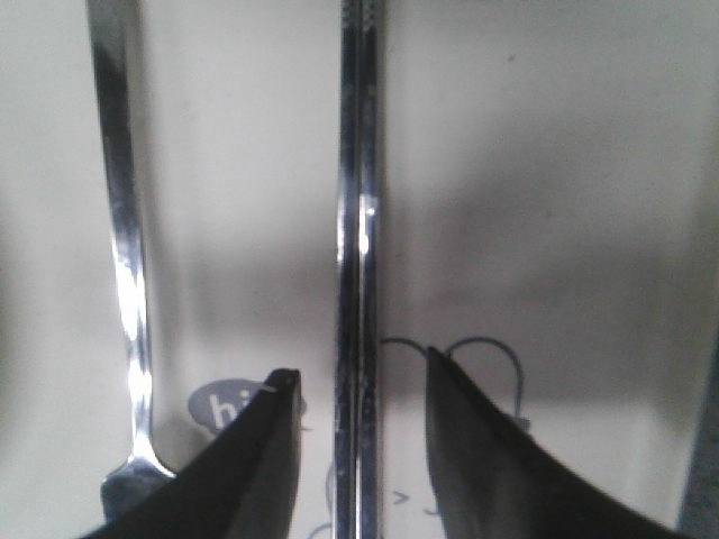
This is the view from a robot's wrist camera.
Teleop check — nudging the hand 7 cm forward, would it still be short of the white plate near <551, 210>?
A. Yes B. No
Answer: B.
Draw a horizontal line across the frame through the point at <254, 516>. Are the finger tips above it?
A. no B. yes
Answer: B.
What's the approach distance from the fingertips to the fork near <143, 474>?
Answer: 1.4 cm
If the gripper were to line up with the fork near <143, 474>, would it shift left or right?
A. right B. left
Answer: B.
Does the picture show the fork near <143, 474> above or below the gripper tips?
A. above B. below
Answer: B.
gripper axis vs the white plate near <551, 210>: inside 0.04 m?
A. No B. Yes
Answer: A.
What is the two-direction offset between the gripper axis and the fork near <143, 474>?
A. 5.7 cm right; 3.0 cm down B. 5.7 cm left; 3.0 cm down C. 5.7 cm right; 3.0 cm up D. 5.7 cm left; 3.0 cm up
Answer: B.
